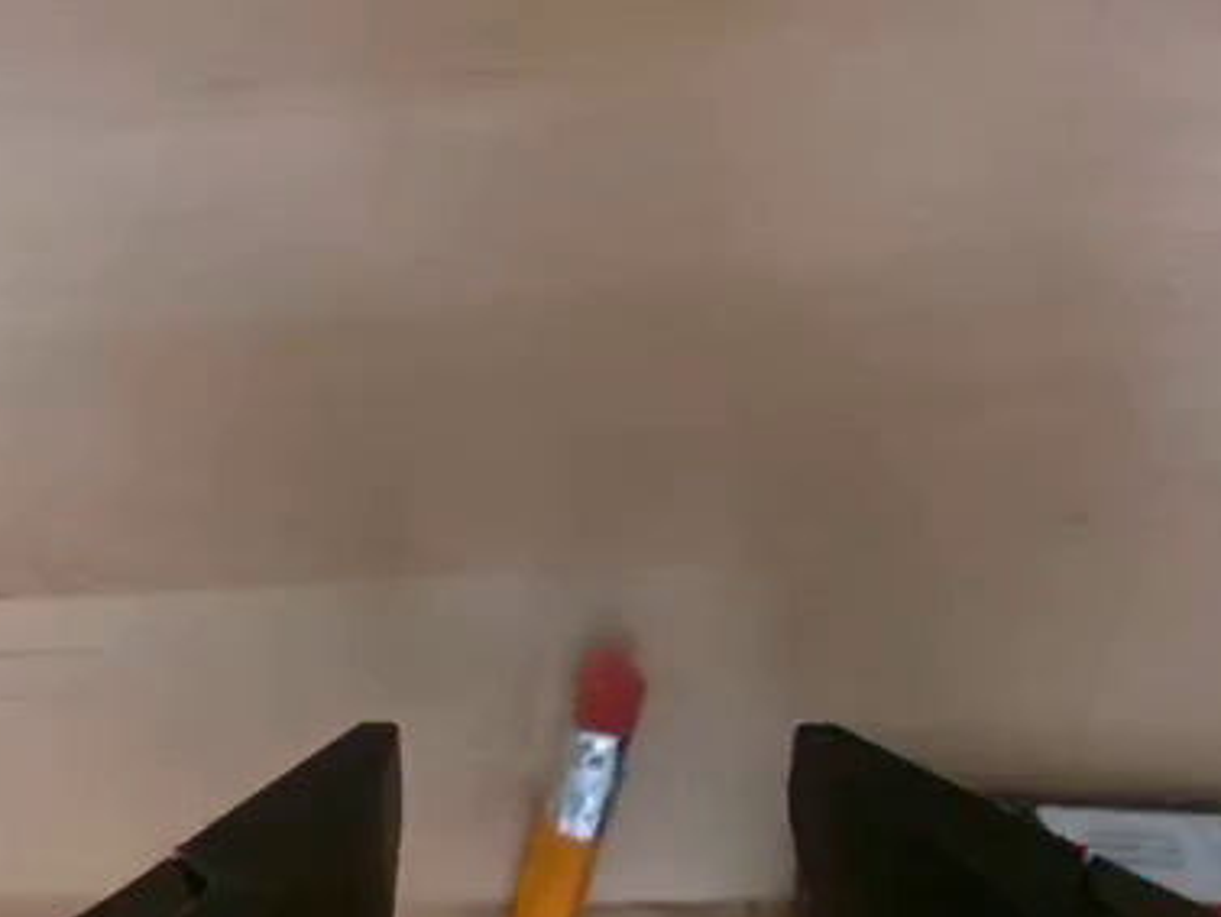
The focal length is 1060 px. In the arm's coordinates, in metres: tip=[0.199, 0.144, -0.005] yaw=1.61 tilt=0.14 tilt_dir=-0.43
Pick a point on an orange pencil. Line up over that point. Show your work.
Orange pencil: pixel (561, 876)
Where the gripper would land: (609, 690)
Gap right in the picture ≈ -0.005 m
Gap up in the picture ≈ -0.026 m
Picture right, in the arm's axes = (cos(yaw), sin(yaw)) = (cos(1.61), sin(1.61)) = (-0.039, 0.999)
Picture up, in the arm's axes = (-sin(yaw), cos(yaw)) = (-0.999, -0.039)
Move = gap right × picture right + gap up × picture up = -0.005 × (-0.039, 0.999) + (-0.026) × (-0.999, -0.039) = (0.026, -0.004) m
Target = tip + move = (0.199, 0.144) + (0.026, -0.004) = (0.225, 0.140) m
Length of the move = √(0.026² + (-0.004)²) = 0.026 m
Lined up to begin with (within 0.02 m)? 0.026 ≥ 0.02, so no
